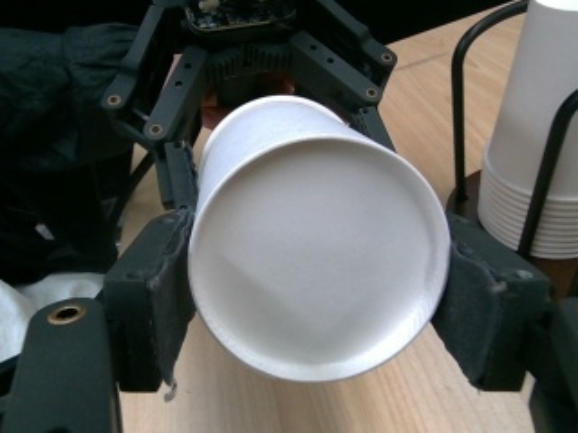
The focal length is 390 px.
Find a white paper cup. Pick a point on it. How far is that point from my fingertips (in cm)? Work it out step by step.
Where the fingertips would meet: pixel (304, 239), depth ≈ 11.2 cm
White paper cup: pixel (320, 239), depth ≈ 8.0 cm
Ahead = object depth - fingertip depth = 8.0 - 11.2 = -3.2 cm
Right of the fingertips ≈ 0.1 cm
Down from the fingertips ≈ -0.2 cm
Total distance = √(ahead² + right² + down²) = √((-3.2)² + 0.1² + (-0.2)²) = 3.2 cm
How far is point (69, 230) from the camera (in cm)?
37.5
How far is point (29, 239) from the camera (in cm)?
35.4
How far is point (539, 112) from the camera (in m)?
0.186
